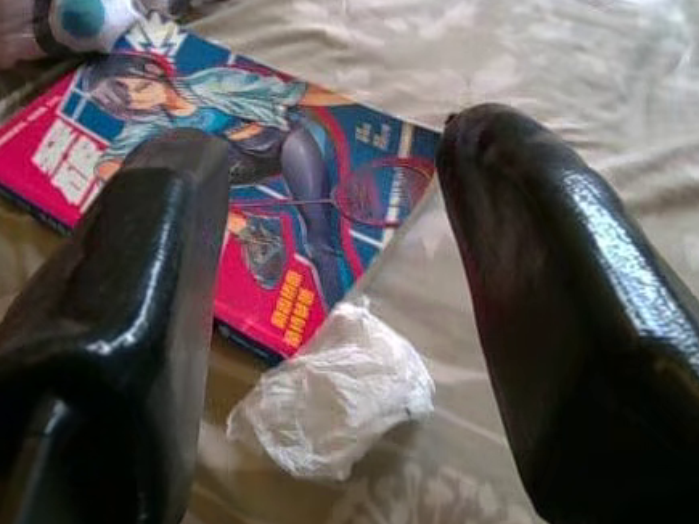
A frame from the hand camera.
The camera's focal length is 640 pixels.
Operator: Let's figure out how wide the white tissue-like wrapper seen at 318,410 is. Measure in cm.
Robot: 4.5 centimeters.
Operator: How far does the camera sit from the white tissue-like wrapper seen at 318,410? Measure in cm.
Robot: 25.3 centimeters.
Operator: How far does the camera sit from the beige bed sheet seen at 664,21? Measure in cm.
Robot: 46.4 centimeters.
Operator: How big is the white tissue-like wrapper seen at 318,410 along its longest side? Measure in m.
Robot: 0.074 meters.
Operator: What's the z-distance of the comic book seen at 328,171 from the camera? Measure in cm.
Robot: 33.7 centimeters.
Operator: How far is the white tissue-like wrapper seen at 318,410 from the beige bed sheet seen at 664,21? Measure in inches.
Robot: 15.5 inches.
